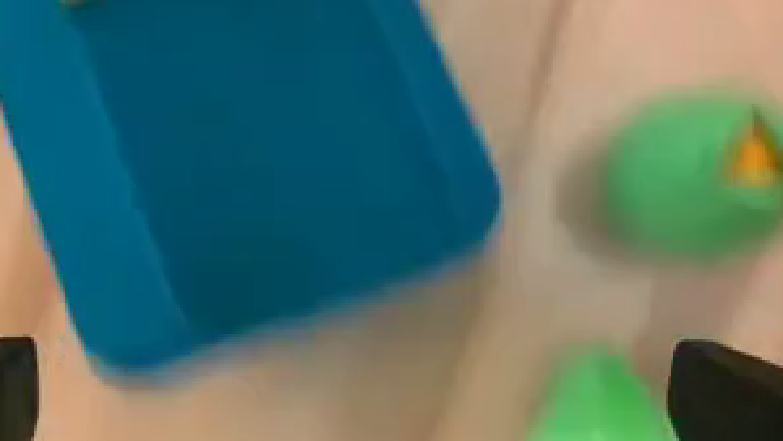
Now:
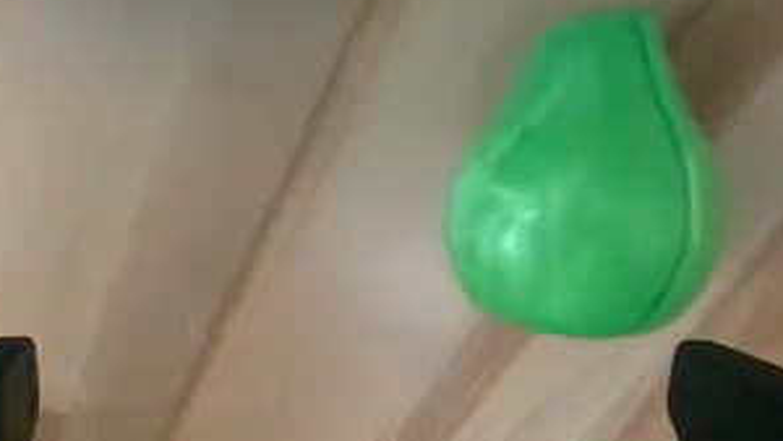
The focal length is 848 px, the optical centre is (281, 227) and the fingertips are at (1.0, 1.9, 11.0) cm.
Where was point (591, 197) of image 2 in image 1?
out of view
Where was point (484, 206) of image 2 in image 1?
out of view
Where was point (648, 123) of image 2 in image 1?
[636, 398]
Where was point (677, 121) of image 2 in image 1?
[650, 399]
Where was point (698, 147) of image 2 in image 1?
[666, 415]
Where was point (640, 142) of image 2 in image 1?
[634, 411]
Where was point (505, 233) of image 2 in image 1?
out of view
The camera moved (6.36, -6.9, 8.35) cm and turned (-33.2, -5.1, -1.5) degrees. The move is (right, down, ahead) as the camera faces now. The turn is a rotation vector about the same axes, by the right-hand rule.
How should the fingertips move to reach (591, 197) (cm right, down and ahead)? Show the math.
Match in image 1: out of view, so can't triangulate
Estimated depth ≈ 13.9 cm
Right of the camera = (x − centre x) × depth / focal length = (591 − 281) × 13.9 / 848 = 5.1 cm
Down from the camera = (y − centre y) × depth / focal length = (197 − 227) × 13.9 / 848 = -0.5 cm
Offset = (right, down, depth) − fingertips = (5.1, -0.5, 13.9) − (1.0, 1.9, 11.0) = (4.1, -2.4, 2.9) cm
Between the fingers? no
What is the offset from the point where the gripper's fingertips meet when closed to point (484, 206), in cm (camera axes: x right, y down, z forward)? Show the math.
Match in image 1: out of view, so can't triangulate
Estimated depth ≈ 14.8 cm
Right of the camera = (x − centre x) × depth / focal length = (484 − 281) × 14.8 / 848 = 3.5 cm
Down from the camera = (y − centre y) × depth / focal length = (206 − 227) × 14.8 / 848 = -0.4 cm
Offset = (right, down, depth) − fingertips = (3.5, -0.4, 14.8) − (1.0, 1.9, 11.0) = (2.5, -2.3, 3.8) cm
Between the fingers? no
